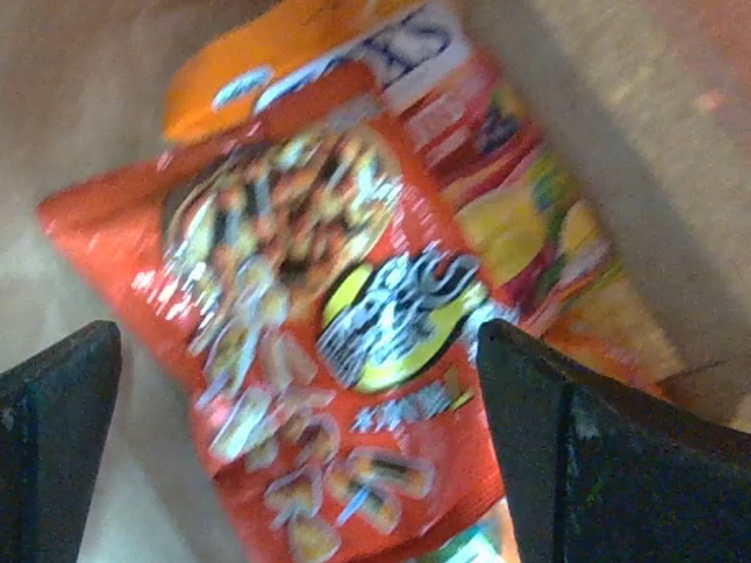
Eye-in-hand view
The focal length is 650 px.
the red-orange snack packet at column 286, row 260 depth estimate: 7 in
